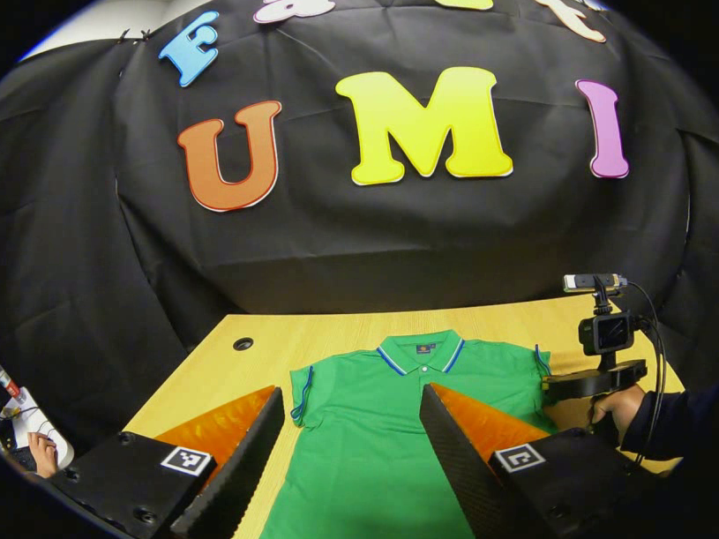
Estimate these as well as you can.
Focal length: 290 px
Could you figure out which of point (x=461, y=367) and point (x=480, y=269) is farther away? point (x=480, y=269)
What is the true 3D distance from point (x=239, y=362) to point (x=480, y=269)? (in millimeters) approx. 588 mm
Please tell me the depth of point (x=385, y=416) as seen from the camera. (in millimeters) approx. 376 mm
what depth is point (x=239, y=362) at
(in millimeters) approx. 554 mm
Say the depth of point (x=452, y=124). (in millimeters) approx. 490 mm
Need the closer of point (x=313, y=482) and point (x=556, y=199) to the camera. point (x=313, y=482)
